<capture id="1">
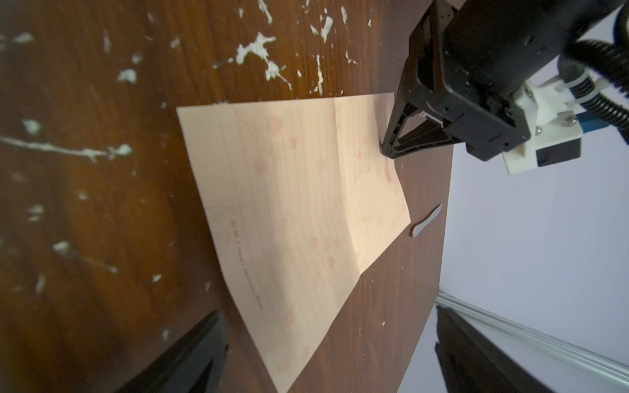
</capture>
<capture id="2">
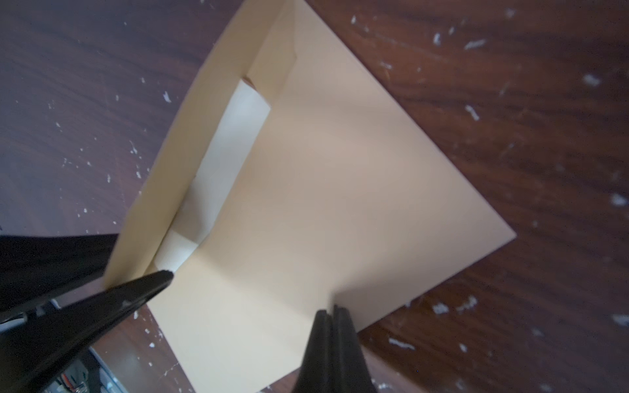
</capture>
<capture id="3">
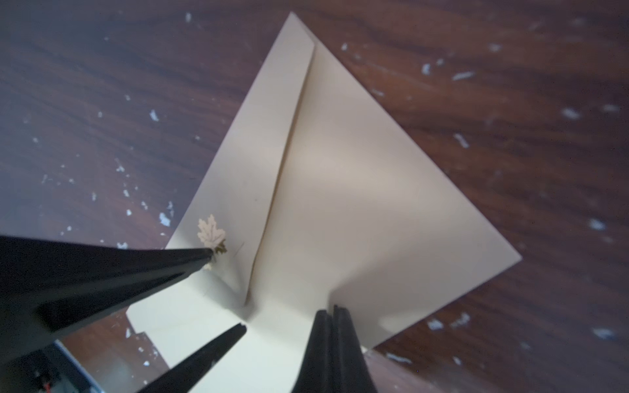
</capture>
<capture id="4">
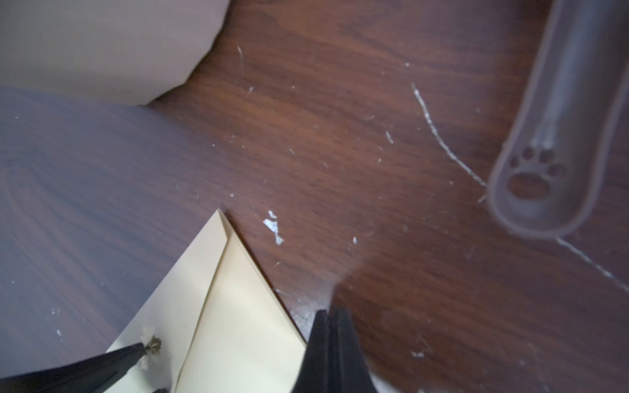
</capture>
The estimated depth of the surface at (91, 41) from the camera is nine centimetres.
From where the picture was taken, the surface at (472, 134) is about eight centimetres away.
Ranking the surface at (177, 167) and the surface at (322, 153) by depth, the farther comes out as the surface at (177, 167).
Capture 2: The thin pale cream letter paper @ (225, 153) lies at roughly eleven centimetres from the camera.
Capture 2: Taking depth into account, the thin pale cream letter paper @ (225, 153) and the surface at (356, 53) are seven centimetres apart.
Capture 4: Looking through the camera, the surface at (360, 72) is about nine centimetres away.
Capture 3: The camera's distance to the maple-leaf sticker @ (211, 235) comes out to thirteen centimetres.
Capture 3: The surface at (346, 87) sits nine centimetres from the camera.
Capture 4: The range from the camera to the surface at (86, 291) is sixteen centimetres.
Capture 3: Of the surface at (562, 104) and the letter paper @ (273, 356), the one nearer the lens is the surface at (562, 104).
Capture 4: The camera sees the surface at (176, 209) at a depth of thirteen centimetres.
